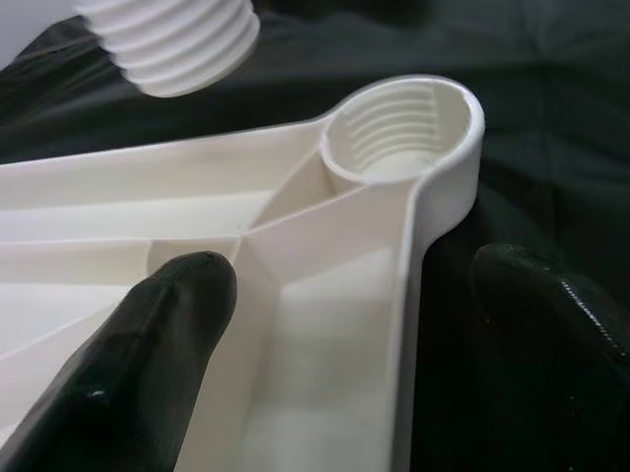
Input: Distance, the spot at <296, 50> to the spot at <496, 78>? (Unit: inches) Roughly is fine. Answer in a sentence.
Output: Between the spot at <296, 50> and the spot at <496, 78>, the distance is 5 inches.
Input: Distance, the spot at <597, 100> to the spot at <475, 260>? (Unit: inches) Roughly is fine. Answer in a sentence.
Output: Between the spot at <597, 100> and the spot at <475, 260>, the distance is 4 inches.
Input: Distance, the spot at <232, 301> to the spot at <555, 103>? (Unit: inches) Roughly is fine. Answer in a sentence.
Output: Between the spot at <232, 301> and the spot at <555, 103>, the distance is 6 inches.
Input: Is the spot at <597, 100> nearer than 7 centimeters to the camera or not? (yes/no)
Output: No.
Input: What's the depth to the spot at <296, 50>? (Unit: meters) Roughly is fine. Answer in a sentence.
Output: In this image, the depth of the spot at <296, 50> is roughly 0.25 meters.
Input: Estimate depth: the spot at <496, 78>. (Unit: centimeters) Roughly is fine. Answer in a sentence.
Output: The spot at <496, 78> sits 18 centimeters from the camera.
